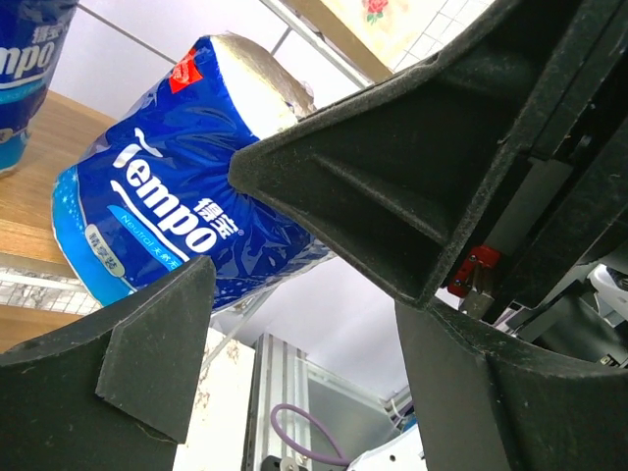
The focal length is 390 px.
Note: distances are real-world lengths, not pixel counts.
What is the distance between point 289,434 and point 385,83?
0.538m

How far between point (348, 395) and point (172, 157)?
2.080 ft

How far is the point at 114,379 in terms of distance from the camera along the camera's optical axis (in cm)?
7.5

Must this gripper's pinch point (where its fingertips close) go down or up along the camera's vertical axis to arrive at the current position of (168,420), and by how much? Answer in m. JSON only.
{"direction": "down", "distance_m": 0.030}

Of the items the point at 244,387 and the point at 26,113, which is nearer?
the point at 26,113

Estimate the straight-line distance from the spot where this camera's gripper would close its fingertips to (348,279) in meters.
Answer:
0.457

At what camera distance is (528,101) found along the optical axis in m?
0.076

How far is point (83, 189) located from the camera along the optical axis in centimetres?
14.9

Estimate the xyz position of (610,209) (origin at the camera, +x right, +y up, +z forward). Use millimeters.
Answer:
(62, 6, 80)

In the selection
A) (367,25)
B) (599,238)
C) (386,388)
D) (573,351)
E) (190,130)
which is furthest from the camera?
(386,388)

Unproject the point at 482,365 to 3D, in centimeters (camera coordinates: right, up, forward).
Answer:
(3.2, -2.5, 7.5)

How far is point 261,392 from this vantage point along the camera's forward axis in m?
0.555

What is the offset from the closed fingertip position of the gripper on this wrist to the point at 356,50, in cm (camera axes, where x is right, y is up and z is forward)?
(2.3, 9.9, 1.2)

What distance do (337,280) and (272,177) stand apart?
485mm

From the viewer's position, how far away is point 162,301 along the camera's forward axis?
0.105m

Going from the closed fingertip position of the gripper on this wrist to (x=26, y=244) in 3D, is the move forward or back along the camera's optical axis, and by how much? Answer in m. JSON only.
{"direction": "forward", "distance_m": 0.028}

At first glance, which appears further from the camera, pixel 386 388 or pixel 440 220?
pixel 386 388

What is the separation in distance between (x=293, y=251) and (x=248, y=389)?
45.5 cm

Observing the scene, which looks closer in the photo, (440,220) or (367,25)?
(440,220)

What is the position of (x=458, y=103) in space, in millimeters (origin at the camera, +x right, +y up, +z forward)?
(34, 32, 91)

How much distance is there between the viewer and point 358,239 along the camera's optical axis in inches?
4.83

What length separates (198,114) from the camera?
136 mm

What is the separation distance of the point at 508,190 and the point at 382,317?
0.576 metres

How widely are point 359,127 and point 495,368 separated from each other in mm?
67

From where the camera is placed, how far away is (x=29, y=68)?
165 mm

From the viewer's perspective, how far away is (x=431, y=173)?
0.102m

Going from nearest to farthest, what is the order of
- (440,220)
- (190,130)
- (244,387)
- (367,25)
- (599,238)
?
(599,238) < (440,220) < (190,130) < (367,25) < (244,387)
